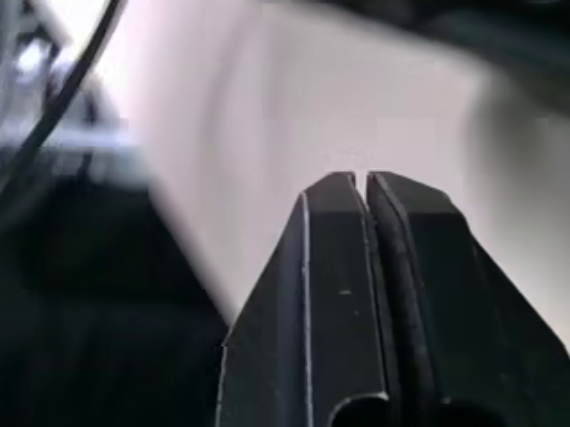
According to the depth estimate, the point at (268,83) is 17.8 cm from the camera.
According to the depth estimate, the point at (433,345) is 6.3 cm from the camera.
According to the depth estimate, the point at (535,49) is 7.6 cm from the camera.
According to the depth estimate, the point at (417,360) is 6.4 cm from the camera.
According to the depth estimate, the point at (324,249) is 7.3 cm from the camera.
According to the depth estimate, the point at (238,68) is 19.2 cm from the camera.
